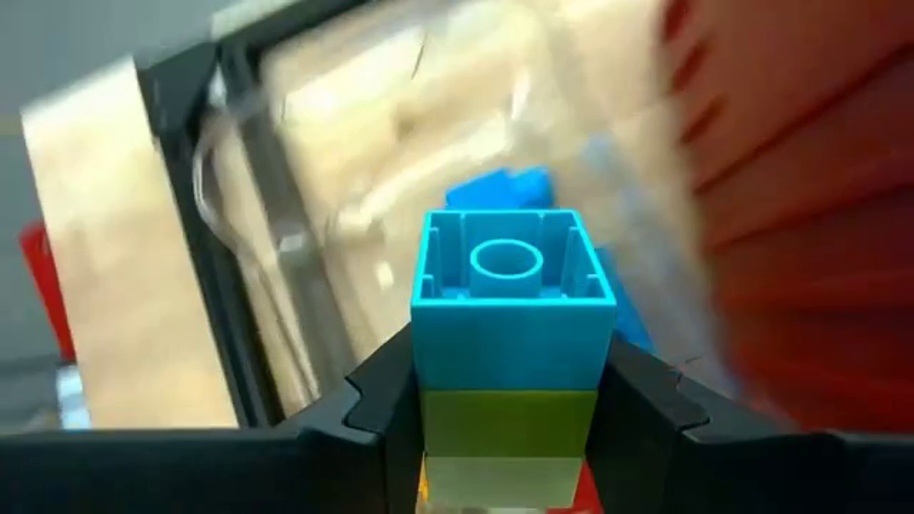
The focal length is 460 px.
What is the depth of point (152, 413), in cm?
29.8
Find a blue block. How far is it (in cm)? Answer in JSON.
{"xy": [511, 309], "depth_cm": 7.0}
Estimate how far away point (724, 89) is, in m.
0.243
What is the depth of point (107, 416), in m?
0.305
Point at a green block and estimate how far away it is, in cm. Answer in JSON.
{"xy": [480, 423], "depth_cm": 8.4}
